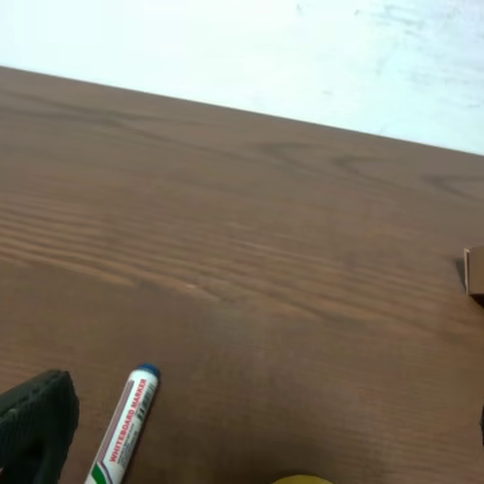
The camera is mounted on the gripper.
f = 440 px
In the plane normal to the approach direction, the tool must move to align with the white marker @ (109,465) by 0.077 m to the left and 0.109 m down.
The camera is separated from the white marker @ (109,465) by 0.201 m.
